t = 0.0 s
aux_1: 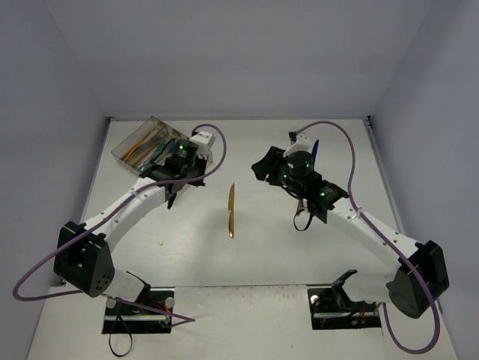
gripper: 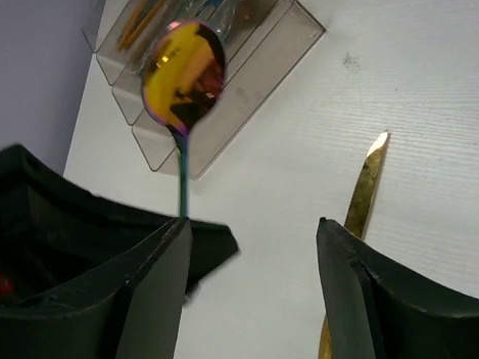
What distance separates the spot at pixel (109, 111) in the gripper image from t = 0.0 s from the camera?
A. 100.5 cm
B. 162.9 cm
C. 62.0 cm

C

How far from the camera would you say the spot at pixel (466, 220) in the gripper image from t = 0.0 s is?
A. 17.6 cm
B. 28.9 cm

B

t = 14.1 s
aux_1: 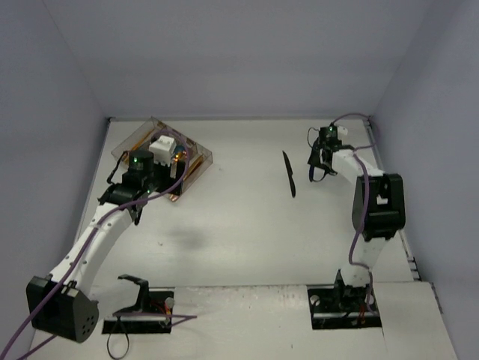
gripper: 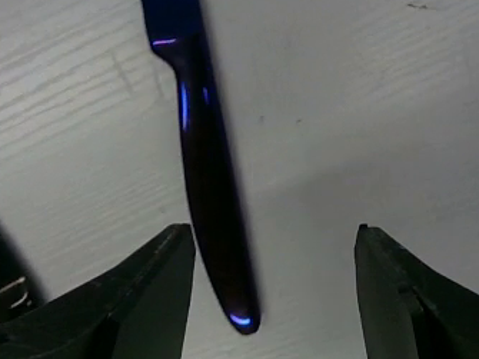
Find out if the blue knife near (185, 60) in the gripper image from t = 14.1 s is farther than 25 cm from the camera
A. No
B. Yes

A

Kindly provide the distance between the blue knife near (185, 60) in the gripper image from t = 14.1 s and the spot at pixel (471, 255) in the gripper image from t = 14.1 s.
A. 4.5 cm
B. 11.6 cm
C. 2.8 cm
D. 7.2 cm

B

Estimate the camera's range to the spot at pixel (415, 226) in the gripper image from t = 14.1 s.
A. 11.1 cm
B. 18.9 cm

B

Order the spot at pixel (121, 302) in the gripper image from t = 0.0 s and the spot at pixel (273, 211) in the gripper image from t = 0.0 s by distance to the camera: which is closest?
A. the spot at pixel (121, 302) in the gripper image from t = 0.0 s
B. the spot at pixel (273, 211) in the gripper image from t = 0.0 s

A

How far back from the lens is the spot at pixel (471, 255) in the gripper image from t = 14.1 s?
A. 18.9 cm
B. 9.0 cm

A

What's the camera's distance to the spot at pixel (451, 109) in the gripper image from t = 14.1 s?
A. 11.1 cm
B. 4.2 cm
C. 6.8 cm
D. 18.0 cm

D

